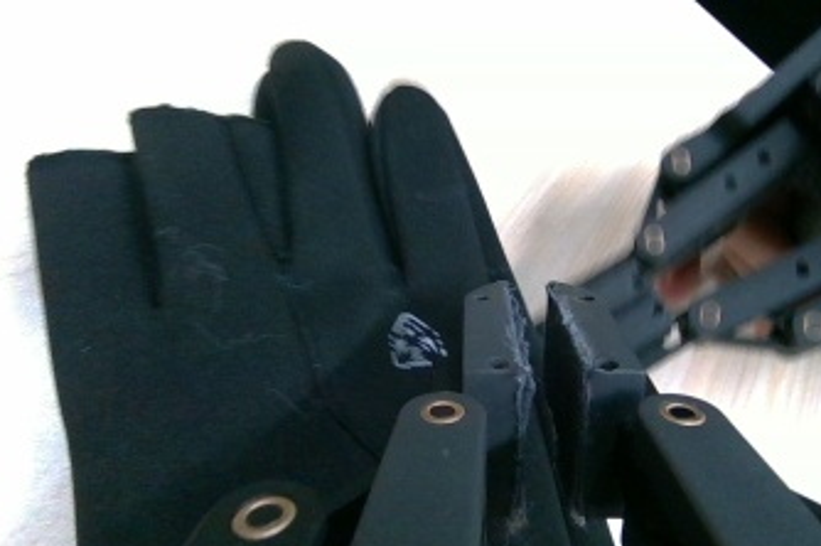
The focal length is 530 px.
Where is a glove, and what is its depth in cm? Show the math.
Location: (266, 252)
Endpoints: (56, 382), (483, 206)
Span in the image = sqrt((483 - 56)^2 + (382 - 206)^2) = 462 px
Real span ≈ 12.1 cm
Depth = focal length * real span / span in the image = 530 * 12.1 / 462 = 13.9 cm
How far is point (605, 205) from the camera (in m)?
0.222
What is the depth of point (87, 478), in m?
0.090
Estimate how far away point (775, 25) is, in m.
0.468
